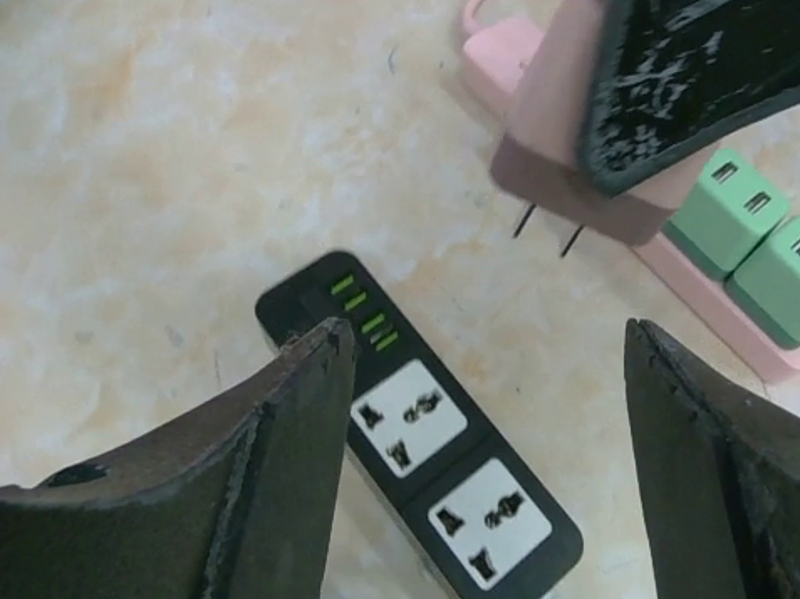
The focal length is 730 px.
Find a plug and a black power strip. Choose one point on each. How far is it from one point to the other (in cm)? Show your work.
Plug: at (587, 207), depth ≈ 15.5 cm
Black power strip: at (436, 428), depth ≈ 27.7 cm
Difference in the image plane ≈ 8.8 cm
Depth difference = 27.7 - 15.5 = 12.2 cm
Straight-line distance = √(difference in the image plane² + depth difference²) = √(8.8² + 12.2²) = 15.0 cm
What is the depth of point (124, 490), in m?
0.06
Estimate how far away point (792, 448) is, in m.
0.08
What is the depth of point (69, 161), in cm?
35.0
